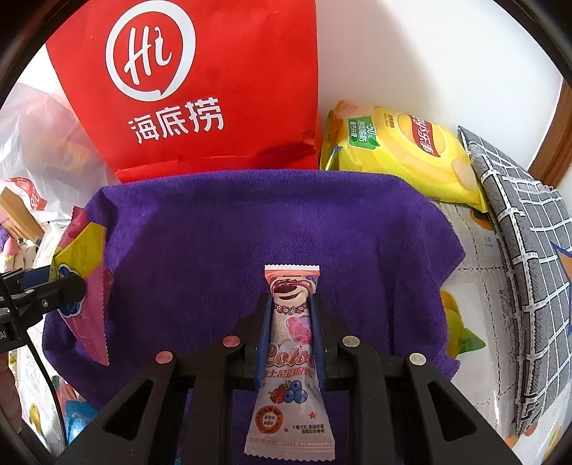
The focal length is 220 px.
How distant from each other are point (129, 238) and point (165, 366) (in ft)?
0.613

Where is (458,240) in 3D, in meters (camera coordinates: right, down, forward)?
(0.134, -0.002, 0.138)

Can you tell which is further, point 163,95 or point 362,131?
point 362,131

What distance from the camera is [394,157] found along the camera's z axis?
16.5cm

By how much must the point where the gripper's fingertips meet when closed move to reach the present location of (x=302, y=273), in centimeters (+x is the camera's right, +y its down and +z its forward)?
(0.6, -1.7, 1.2)

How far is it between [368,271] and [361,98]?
0.205 m

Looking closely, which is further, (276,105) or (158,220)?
(158,220)

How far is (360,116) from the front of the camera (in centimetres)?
18.0

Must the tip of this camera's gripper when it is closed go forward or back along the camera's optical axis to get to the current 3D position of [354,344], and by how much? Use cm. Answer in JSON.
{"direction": "back", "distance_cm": 5.5}

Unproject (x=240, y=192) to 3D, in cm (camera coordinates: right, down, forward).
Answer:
(-4.3, -4.3, 18.0)

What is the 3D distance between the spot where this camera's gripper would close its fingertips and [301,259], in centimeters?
4.1

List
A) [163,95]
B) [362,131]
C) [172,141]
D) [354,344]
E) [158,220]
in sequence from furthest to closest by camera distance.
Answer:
[158,220] > [362,131] > [172,141] > [163,95] > [354,344]

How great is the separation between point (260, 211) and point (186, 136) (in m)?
0.090

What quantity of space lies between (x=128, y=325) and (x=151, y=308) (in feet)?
0.101

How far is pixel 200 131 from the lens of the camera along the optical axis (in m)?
0.141

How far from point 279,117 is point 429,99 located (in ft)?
0.717

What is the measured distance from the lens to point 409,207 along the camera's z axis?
0.146 metres

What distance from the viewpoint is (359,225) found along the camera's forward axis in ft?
0.549

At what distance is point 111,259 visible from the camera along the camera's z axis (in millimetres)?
175

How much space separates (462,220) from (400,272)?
0.115 m

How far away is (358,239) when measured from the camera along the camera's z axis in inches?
6.42

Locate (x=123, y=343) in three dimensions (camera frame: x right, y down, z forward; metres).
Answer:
(-0.141, 0.084, 0.131)

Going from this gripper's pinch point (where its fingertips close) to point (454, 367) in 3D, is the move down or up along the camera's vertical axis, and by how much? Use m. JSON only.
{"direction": "down", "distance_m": 0.034}

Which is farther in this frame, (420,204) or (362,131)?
(362,131)

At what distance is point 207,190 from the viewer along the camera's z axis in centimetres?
18.0

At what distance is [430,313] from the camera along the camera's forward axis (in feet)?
0.350

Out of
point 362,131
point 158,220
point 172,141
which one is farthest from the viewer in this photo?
point 158,220
